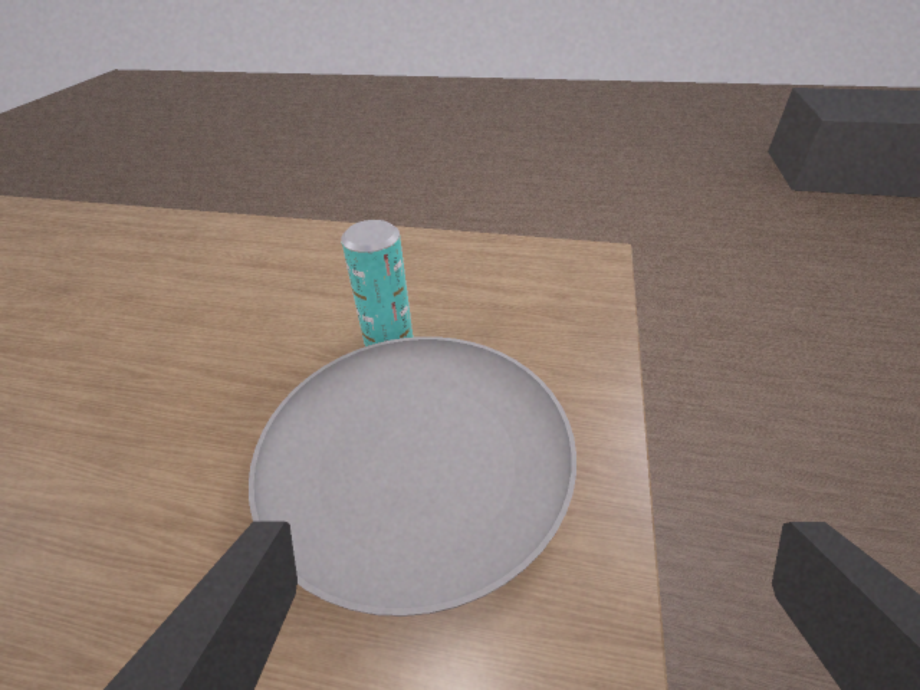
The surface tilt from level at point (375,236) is 1 deg.
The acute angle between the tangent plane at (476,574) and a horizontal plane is 25 deg.
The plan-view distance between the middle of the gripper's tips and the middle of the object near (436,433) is 8in.
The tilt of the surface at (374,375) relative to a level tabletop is 21 deg.
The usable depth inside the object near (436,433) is 1in.
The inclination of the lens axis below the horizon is 43 deg.
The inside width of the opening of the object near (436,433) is 10in.
